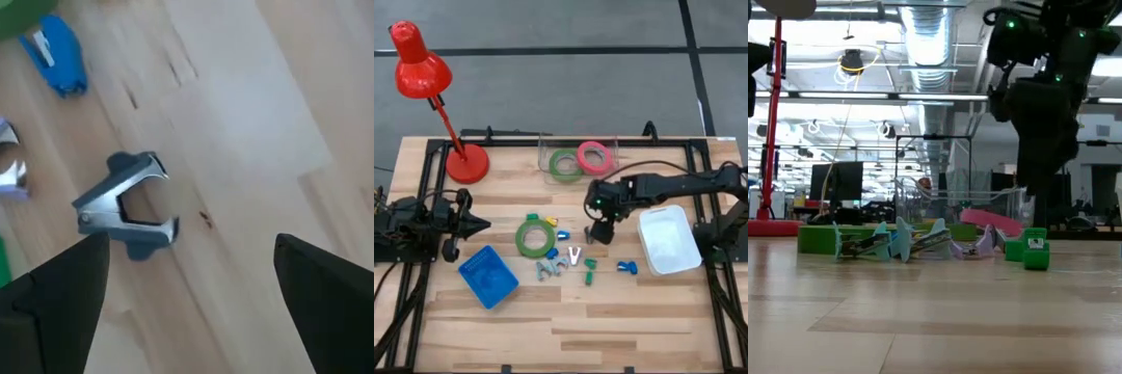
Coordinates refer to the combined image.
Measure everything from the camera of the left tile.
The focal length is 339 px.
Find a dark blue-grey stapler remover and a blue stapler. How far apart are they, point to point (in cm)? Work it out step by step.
Dark blue-grey stapler remover: at (103, 205), depth ≈ 17.0 cm
Blue stapler: at (58, 48), depth ≈ 17.0 cm
Difference in the image plane ≈ 8.3 cm
Depth difference = 17.0 - 17.0 = 0.0 cm
Total distance = sqrt(difference in the image plane^2 + depth difference^2) = sqrt(8.3^2 + 0.0^2) = 8.3 cm
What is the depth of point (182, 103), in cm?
18.1
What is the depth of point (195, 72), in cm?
18.0
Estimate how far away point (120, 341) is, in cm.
18.7
